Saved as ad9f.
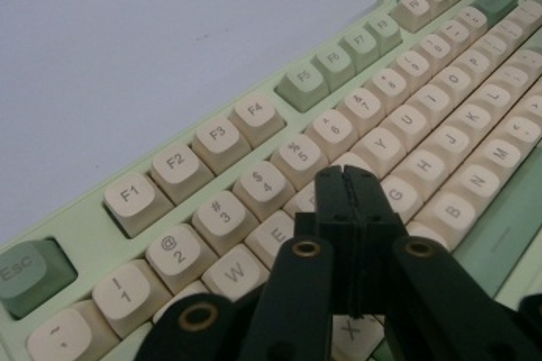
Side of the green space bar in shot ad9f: right.
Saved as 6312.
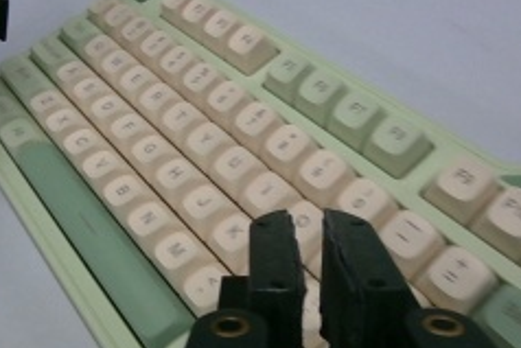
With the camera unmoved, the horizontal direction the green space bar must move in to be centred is right.
